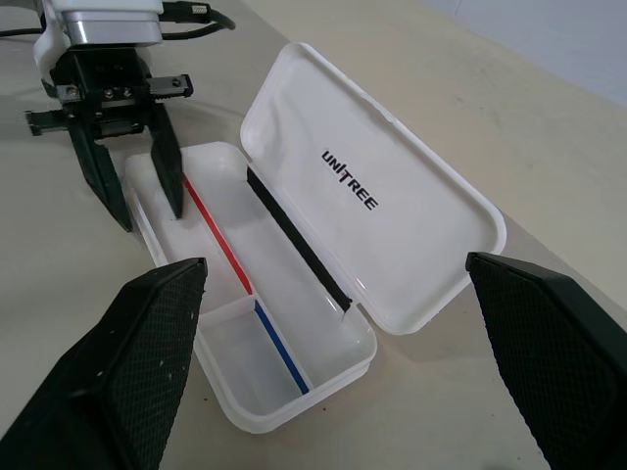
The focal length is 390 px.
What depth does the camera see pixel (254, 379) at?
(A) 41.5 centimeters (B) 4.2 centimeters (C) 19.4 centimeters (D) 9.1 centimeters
(C)
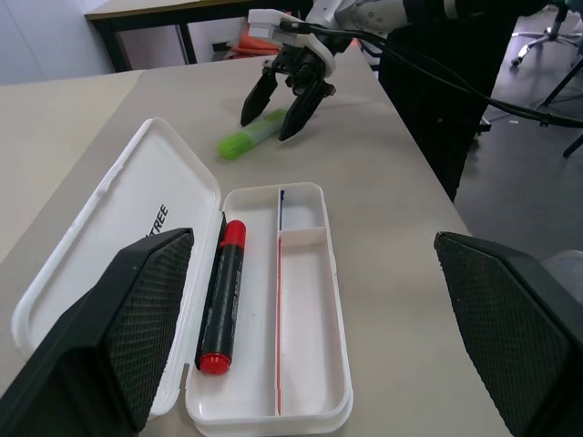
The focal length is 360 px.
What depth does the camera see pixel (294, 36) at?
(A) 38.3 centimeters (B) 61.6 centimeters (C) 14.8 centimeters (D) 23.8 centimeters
(A)
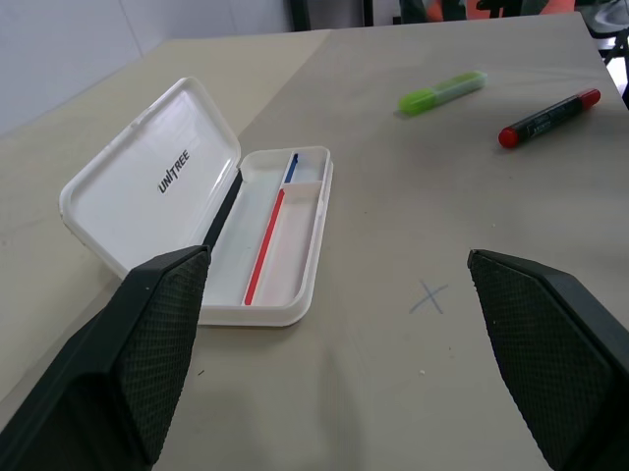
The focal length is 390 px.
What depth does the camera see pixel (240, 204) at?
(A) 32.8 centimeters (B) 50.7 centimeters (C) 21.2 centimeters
(A)
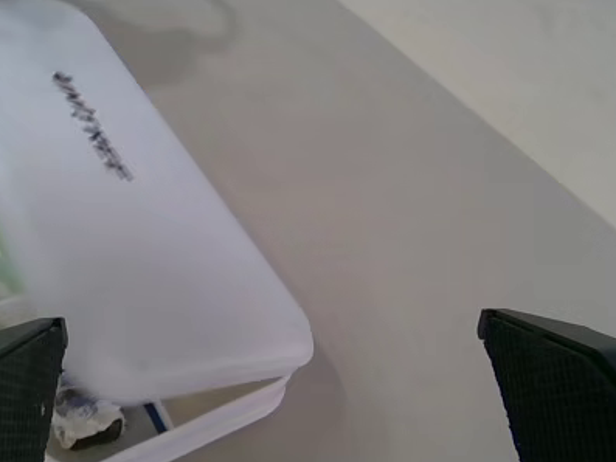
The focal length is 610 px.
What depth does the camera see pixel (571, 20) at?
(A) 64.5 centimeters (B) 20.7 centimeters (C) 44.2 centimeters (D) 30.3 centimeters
(C)
